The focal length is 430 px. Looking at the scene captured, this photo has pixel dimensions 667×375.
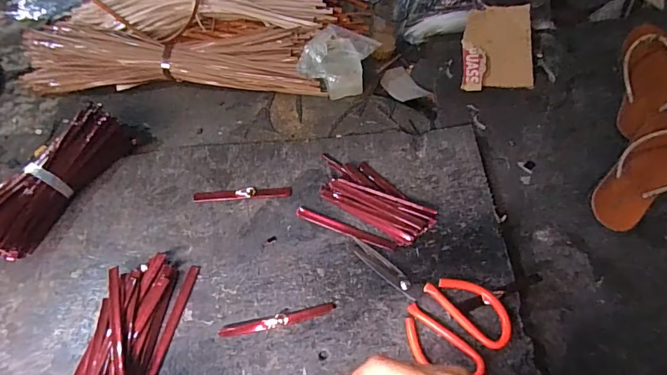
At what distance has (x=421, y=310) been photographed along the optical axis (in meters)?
0.54

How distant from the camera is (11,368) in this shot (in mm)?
531

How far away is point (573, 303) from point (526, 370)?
126mm

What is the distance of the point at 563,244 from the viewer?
0.60m

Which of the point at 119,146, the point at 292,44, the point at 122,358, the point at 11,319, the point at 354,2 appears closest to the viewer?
the point at 122,358

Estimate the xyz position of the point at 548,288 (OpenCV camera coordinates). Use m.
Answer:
(0.285, 0.134, 0.574)

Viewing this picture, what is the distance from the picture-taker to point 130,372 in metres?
0.51

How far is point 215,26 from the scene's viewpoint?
83.9 centimetres

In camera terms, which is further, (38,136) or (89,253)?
(38,136)

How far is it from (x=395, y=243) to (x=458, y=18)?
447 mm

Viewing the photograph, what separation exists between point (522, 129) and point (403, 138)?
0.20 m

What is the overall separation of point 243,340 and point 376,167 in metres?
0.30

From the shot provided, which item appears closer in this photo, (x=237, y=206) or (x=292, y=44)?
(x=237, y=206)

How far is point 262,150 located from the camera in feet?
2.20

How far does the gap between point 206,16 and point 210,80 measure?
0.457 ft

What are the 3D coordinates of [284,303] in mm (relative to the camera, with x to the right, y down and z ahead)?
(-63, 150, 559)

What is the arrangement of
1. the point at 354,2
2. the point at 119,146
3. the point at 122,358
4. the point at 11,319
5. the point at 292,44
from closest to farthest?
1. the point at 122,358
2. the point at 11,319
3. the point at 119,146
4. the point at 292,44
5. the point at 354,2

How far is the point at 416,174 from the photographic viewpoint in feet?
2.07

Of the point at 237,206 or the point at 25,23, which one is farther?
the point at 25,23

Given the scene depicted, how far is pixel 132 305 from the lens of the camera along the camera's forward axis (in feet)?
1.77

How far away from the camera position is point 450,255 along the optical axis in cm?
57.2

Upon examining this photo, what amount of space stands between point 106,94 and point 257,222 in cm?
41.4

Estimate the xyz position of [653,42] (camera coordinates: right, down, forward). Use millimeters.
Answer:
(503, -227, 679)
